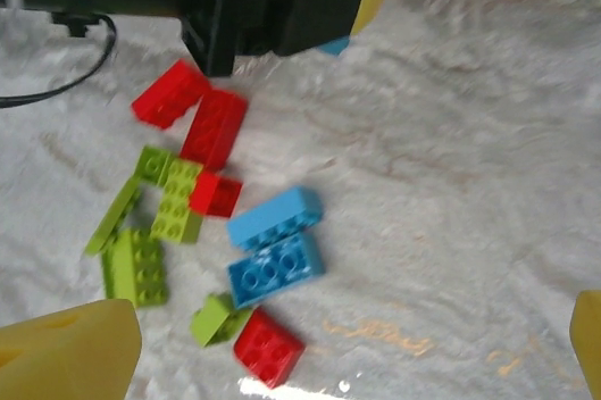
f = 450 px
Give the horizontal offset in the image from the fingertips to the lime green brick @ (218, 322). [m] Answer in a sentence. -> The left/right displacement of the lime green brick @ (218, 322) relative to the tool tip is 0.092 m to the left.
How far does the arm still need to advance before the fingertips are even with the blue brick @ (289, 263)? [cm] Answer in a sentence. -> Looking down the gripper's axis, the fingertips are behind the blue brick @ (289, 263) by 18.0 cm.
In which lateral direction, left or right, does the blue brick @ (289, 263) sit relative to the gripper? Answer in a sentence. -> To line up with the blue brick @ (289, 263), the gripper must shift left.
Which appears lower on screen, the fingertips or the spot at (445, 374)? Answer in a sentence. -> The spot at (445, 374) is lower in the image.
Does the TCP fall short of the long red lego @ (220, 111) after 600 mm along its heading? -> no
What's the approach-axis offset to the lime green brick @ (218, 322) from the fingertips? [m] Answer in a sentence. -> Along the gripper's pointing direction, the lime green brick @ (218, 322) lies ahead of the fingertips by 0.156 m.
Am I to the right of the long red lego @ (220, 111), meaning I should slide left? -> yes
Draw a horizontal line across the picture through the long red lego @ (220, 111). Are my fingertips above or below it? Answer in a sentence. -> The fingertips appear below the long red lego @ (220, 111) in the picture.
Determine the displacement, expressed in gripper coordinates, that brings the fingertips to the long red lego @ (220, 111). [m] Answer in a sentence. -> In the gripper's frame, the offset from the fingertips to the long red lego @ (220, 111) is 0.105 m to the left, 0.054 m down and 0.269 m forward.
